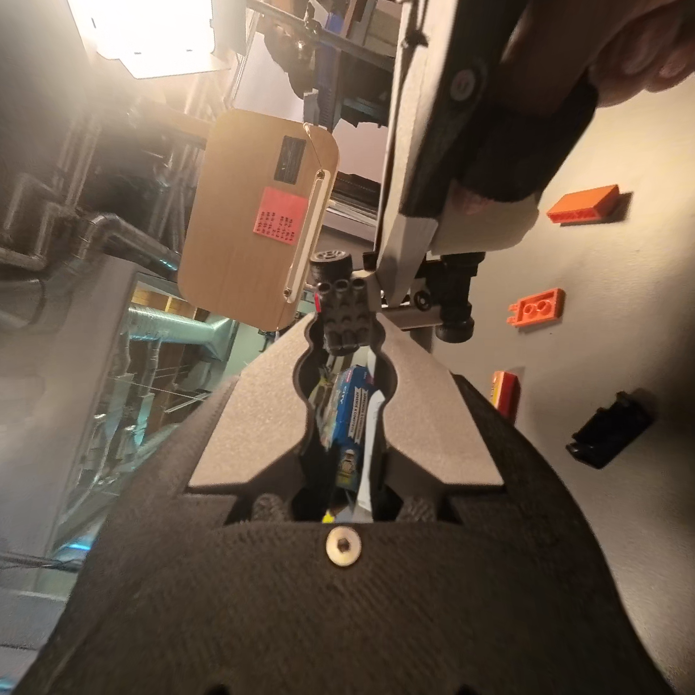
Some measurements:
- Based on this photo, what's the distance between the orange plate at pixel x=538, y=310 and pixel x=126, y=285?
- 321.9 cm.
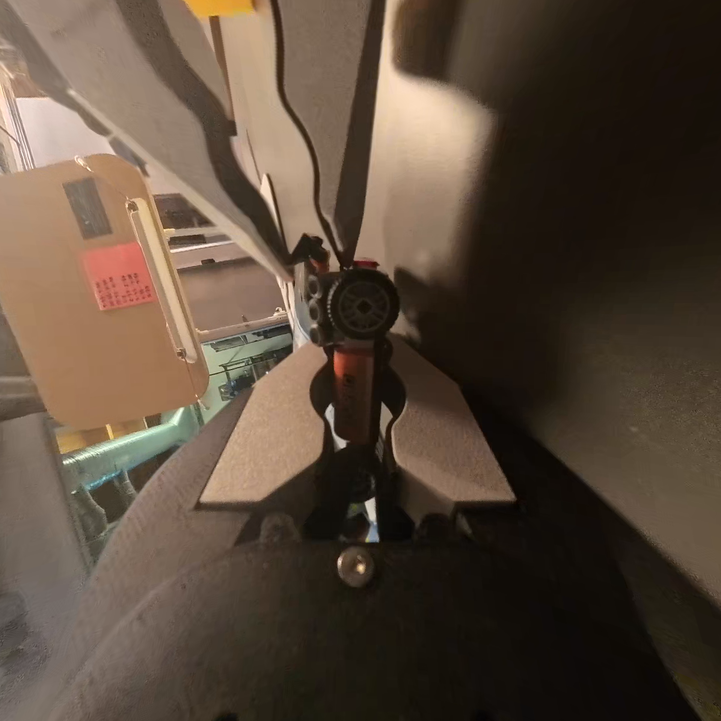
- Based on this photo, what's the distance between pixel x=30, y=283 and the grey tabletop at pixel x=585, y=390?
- 60.8 cm.
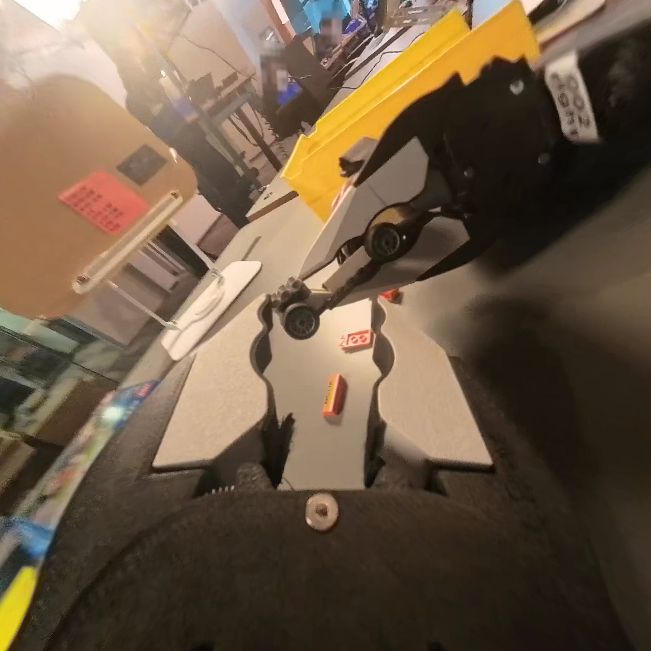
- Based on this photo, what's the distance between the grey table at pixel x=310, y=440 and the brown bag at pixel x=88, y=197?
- 47.7 cm.
